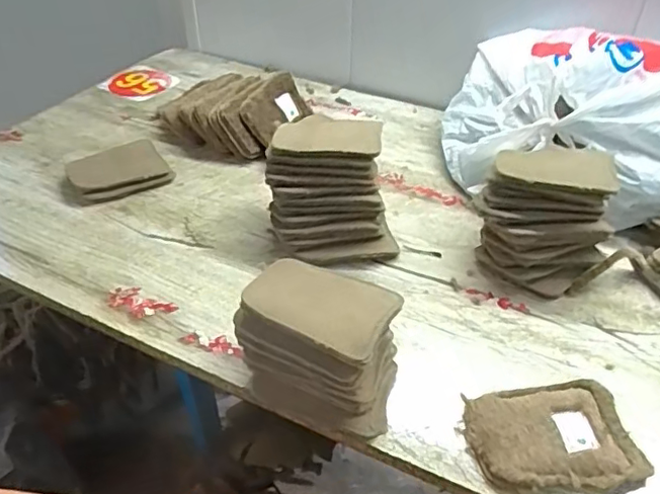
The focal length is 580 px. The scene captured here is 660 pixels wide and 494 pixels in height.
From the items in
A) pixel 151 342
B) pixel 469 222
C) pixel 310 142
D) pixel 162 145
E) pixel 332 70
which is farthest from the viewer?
pixel 332 70

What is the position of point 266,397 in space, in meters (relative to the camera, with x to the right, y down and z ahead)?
(-0.054, 0.129, 0.489)

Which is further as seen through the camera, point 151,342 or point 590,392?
point 151,342

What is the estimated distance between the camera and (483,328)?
22.21 inches

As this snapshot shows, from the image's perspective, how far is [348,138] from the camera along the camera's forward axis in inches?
24.03

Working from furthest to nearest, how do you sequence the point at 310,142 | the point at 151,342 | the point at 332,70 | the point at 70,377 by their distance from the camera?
the point at 332,70 → the point at 70,377 → the point at 310,142 → the point at 151,342

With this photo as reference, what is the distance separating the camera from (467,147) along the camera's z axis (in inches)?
29.83

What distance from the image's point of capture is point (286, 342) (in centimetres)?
44.0

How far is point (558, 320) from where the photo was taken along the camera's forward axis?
57.6 cm

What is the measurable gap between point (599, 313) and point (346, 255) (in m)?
0.27

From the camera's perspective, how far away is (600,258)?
61.3 centimetres

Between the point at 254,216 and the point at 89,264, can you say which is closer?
the point at 89,264

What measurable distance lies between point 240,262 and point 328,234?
10.4 centimetres

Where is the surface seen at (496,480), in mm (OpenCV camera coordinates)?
(125, 175, 424)

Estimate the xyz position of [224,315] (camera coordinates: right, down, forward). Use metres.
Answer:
(-0.105, 0.068, 0.576)

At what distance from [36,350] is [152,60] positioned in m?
0.57

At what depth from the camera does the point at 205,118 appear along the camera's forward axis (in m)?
0.81

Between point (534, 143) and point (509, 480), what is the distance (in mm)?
402

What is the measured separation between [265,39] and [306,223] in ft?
2.47

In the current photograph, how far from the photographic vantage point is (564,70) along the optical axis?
0.64 m

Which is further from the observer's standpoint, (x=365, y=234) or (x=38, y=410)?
(x=38, y=410)

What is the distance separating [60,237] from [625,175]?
0.64m

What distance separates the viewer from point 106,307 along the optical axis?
58.0 cm
